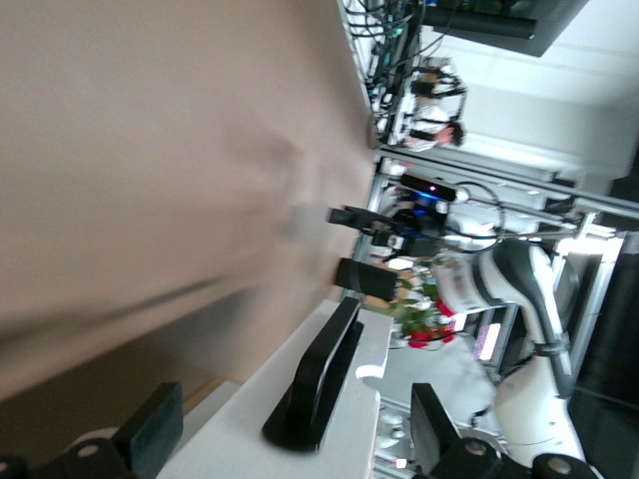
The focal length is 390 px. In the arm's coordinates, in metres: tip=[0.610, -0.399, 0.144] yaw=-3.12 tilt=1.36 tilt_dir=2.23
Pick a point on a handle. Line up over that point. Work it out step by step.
Handle: at (317, 374)
Spot straight below the gripper: (23, 292)
Gap right in the picture ≈ 0.020 m
Gap up in the picture ≈ -0.048 m
Picture right, in the arm's axes = (cos(yaw), sin(yaw)) = (cos(-3.12), sin(-3.12)) = (-1.000, -0.022)
Picture up, in the arm's axes = (-sin(yaw), cos(yaw)) = (0.022, -1.000)
Move = gap right × picture right + gap up × picture up = 0.020 × (-1.000, -0.022) + (-0.048) × (0.022, -1.000) = (-0.021, 0.048) m
Goal = tip + move = (0.610, -0.399) + (-0.021, 0.048) = (0.589, -0.351) m
Length of the move = √((-0.021)² + 0.048²) = 0.052 m
Lined up already (within 0.02 m)? 0.052 ≥ 0.02, so no
